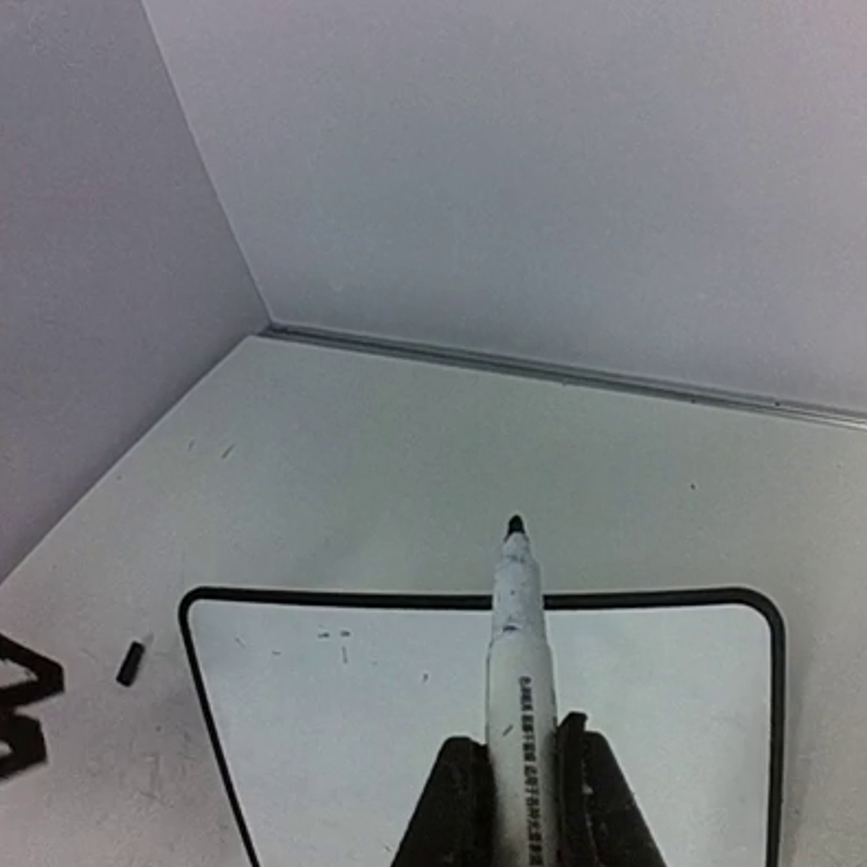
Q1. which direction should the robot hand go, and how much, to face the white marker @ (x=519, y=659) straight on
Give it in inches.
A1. 0.1 in left and 0.3 in up

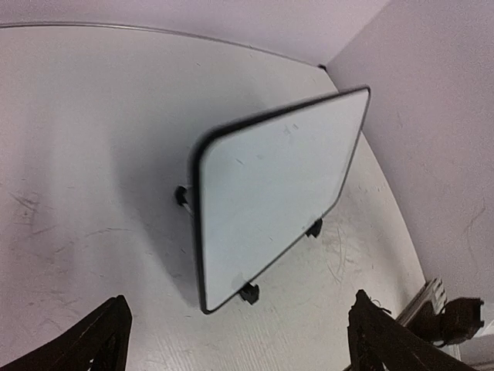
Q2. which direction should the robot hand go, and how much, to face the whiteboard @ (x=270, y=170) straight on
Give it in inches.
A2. 0.9 in right and 0.1 in up

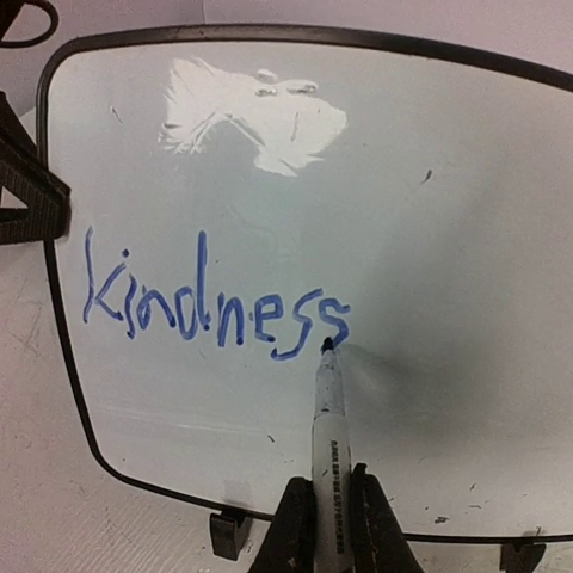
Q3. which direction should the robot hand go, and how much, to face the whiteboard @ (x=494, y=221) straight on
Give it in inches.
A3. 1.8 in right and 2.2 in up

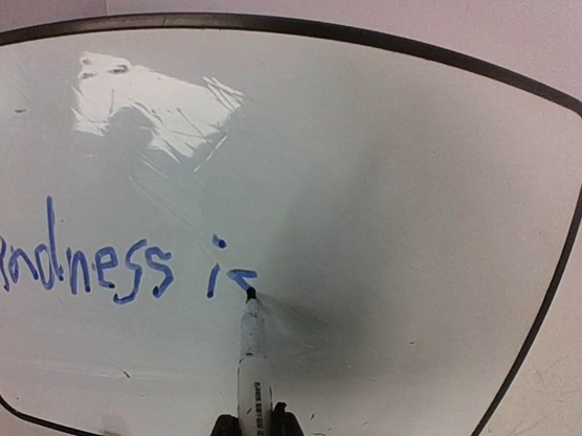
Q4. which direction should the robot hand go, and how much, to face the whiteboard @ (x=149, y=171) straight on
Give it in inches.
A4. 1.5 in left and 2.4 in up

